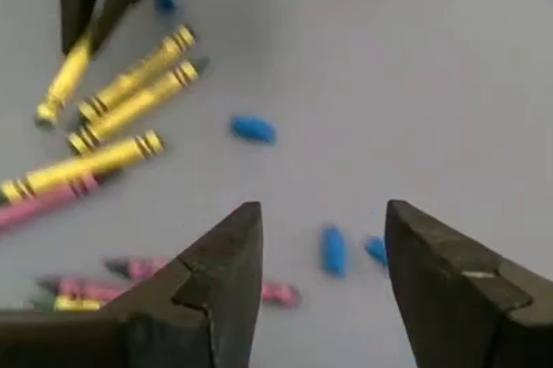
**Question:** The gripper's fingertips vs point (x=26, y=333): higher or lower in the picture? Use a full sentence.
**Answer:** The gripper's fingertips are higher in the picture.

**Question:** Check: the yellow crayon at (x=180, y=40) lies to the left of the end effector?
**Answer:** Yep

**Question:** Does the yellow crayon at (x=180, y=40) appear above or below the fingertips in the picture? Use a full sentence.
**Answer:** In the picture, the yellow crayon at (x=180, y=40) is above the fingertips.

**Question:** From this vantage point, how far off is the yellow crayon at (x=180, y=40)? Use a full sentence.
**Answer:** In camera coordinates, the yellow crayon at (x=180, y=40) has a depth of 26.8 cm.

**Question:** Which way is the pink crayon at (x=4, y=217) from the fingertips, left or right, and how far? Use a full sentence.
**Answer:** The left/right displacement of the pink crayon at (x=4, y=217) relative to the tool tip is 14.6 cm to the left.

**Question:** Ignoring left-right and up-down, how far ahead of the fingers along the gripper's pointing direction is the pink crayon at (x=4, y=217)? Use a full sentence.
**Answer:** To be level with the pink crayon at (x=4, y=217), the gripper must still advance 9.3 cm.

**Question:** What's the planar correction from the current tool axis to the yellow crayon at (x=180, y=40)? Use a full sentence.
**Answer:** To center the yellow crayon at (x=180, y=40) on the tool axis, the gripper moves 7.3 cm to the left and 2.4 cm up.

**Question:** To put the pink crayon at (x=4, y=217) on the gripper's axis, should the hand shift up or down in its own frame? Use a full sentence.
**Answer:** To aim directly at the pink crayon at (x=4, y=217), the end effector must shift, in its own frame, down.

